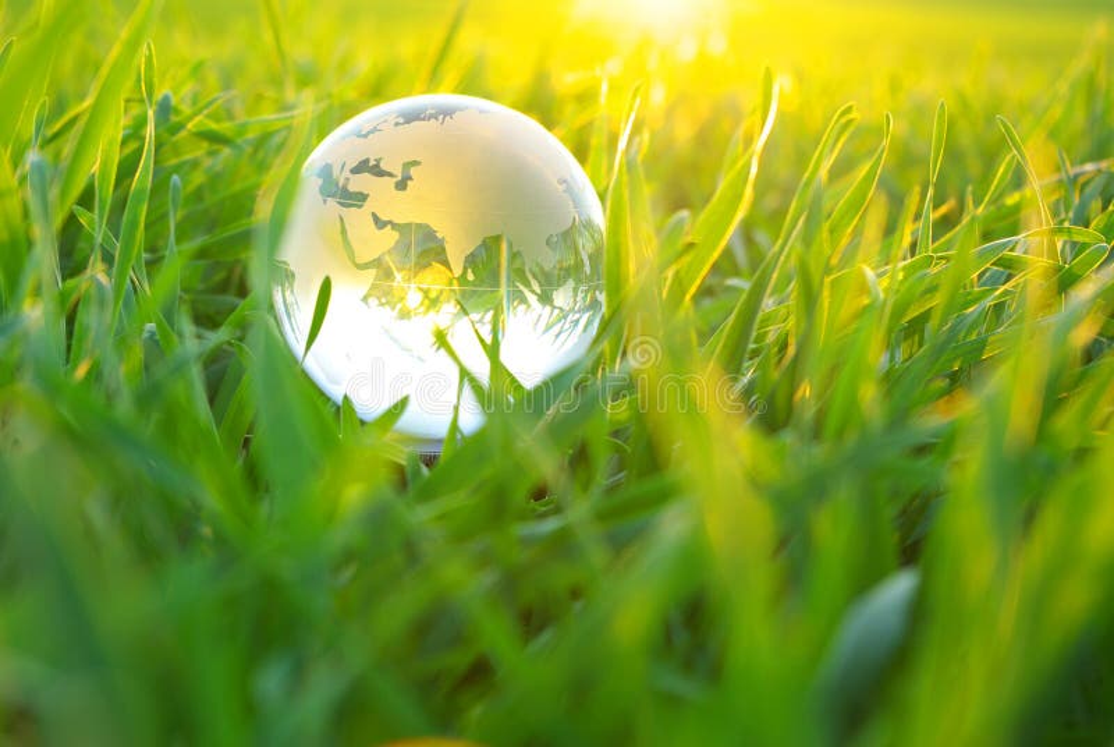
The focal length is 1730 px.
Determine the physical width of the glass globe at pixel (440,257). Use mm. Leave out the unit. 81
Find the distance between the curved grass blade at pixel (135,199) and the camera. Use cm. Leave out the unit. 41.0
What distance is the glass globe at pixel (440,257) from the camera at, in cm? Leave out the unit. 42.3
